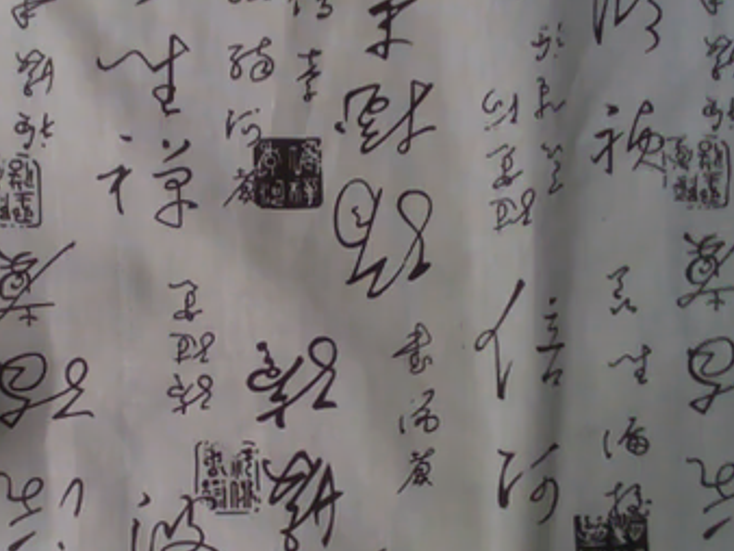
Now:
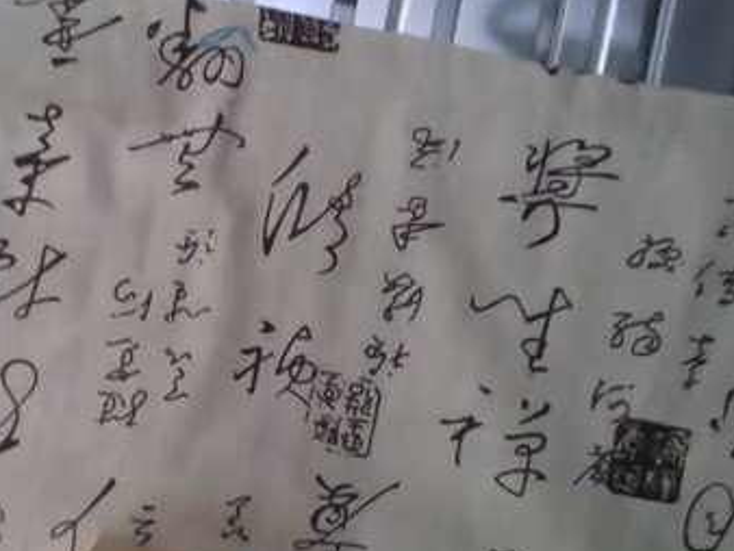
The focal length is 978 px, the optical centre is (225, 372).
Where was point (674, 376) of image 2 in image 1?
[293, 92]
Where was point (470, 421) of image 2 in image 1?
[121, 171]
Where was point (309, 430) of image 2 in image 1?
out of view
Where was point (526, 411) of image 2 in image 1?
[168, 150]
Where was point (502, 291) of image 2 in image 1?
[125, 48]
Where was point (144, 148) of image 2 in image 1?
out of view
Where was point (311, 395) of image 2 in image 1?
out of view
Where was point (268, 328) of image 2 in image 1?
out of view
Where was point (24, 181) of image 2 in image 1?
out of view
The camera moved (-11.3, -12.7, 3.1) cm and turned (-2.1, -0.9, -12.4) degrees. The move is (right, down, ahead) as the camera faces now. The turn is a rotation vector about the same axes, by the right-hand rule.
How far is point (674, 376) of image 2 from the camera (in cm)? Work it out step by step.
In image 1: (293, 92)
Lens distortion: small
With the camera's turn undone = (293, 92) rotated by (2.1, 0.9, 12.4) degrees = (372, 76)
Parallax in x = 372 − 674 = -302 px
Pixels from centre = 372 − 225 = 147 px
Depth = (focal length × move right − pixels from centre × move ahead) / parallax = (978 × (-11.3) − 147 × 3.1) / (-302) = (-11051.4 − 455.7) / (-302) = -11507.1 / (-302) = 38.1 cm
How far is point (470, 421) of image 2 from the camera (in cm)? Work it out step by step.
In image 1: (121, 171)
Lens distortion: small
With the camera's turn undone = (121, 171) rotated by (2.1, 0.9, 12.4) degrees = (185, 118)
Parallax in y = 118 − 421 = -303 px
Pixels from centre = 118 − 372 = -254 px
Depth = (focal length × move down − pixels from centre × move ahead) / parallax = (978 × (-12.7) − (-254) × 3.1) / (-303) = (-12420.6 − (-787.4)) / (-303) = -11633.2 / (-303) = 38.4 cm
